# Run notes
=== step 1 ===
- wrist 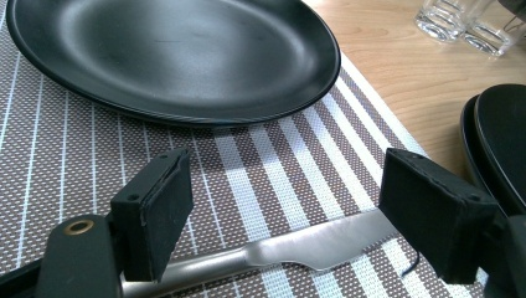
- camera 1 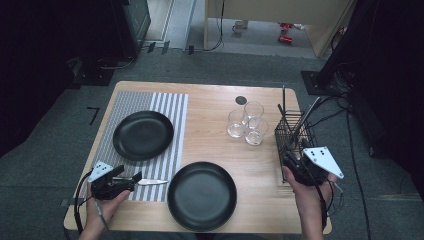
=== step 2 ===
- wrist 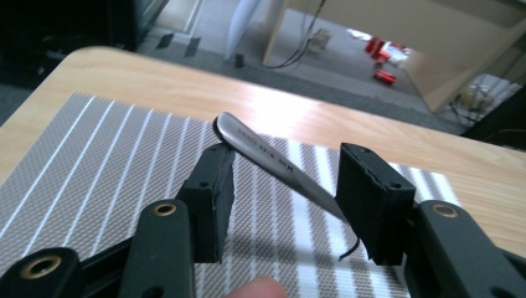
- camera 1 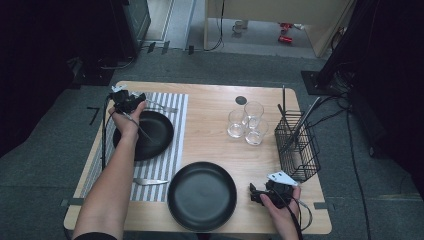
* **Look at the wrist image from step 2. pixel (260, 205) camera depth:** 166mm
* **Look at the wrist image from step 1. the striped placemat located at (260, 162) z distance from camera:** 158mm
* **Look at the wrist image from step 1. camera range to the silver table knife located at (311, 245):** 132mm
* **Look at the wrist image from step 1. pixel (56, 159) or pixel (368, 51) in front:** pixel (56, 159)
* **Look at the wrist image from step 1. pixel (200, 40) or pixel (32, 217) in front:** pixel (32, 217)
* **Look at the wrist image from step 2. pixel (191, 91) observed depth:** 215mm
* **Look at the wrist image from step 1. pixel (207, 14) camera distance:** 232mm
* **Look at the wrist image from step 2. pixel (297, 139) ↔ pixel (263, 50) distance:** 1485mm
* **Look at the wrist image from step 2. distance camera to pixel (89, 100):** 178mm
